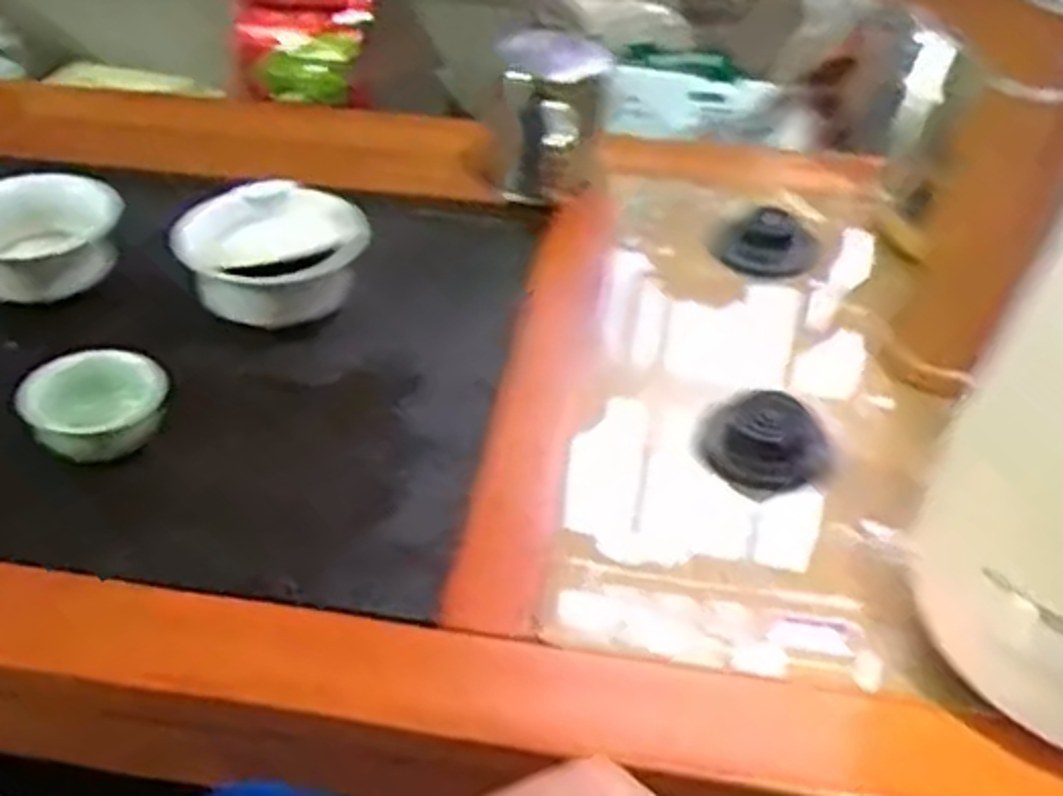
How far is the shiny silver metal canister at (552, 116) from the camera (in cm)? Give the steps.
Edge pixels: (548, 28), (548, 205)
True size ≈ 10.3 cm
Size in pixels = 205 - 28 = 177 px
Focal length ≈ 1270 px
Distance from the camera = focal length * true size / size in pixels = 1270 * 10.3 / 177 = 73.9 cm
